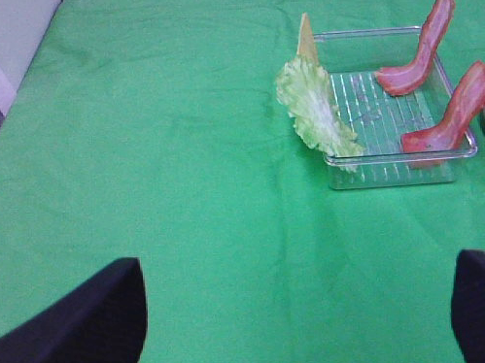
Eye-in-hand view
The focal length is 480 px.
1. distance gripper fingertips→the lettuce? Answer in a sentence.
From the fingertips, the distance to the lettuce comes to 333 millimetres.
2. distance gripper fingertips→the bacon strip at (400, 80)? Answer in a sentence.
From the fingertips, the distance to the bacon strip at (400, 80) comes to 450 millimetres.
